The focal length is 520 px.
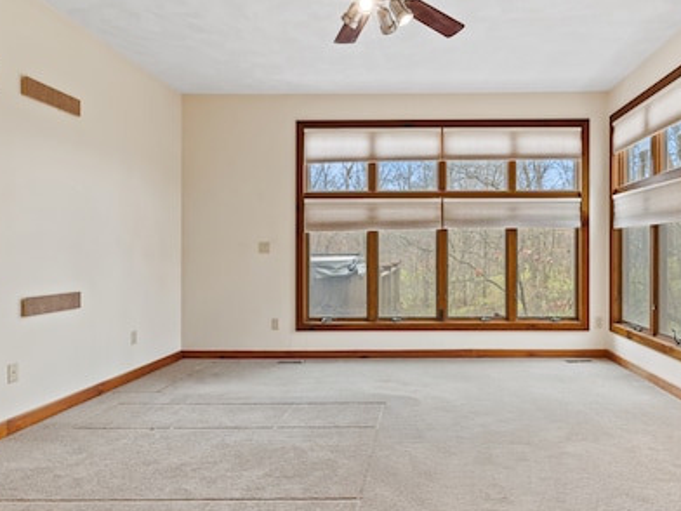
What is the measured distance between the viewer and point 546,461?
8.82 ft

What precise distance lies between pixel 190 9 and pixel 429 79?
7.49ft

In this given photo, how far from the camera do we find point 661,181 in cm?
405

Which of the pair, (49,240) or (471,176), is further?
(471,176)

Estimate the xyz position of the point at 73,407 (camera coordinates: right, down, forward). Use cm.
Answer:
(-194, 113, 422)

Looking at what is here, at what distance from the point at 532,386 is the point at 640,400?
843 millimetres

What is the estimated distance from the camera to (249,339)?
19.4 feet

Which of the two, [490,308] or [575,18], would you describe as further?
[490,308]

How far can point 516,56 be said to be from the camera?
440cm

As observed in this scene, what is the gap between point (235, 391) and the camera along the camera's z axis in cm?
447

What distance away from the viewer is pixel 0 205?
3.61 m

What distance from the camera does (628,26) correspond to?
3.70m

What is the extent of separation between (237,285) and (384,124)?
7.82 feet

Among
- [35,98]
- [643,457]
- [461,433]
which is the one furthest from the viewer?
[35,98]

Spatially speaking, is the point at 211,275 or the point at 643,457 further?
the point at 211,275

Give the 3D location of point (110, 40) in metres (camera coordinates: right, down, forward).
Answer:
(-1.83, -1.74, 4.59)

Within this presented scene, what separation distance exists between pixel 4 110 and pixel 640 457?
435cm

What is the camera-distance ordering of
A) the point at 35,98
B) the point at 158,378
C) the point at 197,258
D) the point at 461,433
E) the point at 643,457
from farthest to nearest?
the point at 197,258
the point at 158,378
the point at 35,98
the point at 461,433
the point at 643,457

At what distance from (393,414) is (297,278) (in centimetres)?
248

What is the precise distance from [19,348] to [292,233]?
9.00 ft

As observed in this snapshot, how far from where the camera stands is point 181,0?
148 inches

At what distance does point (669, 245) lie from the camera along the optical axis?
13.3 feet

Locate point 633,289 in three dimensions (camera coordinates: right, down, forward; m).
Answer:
(2.93, 0.34, 4.85)
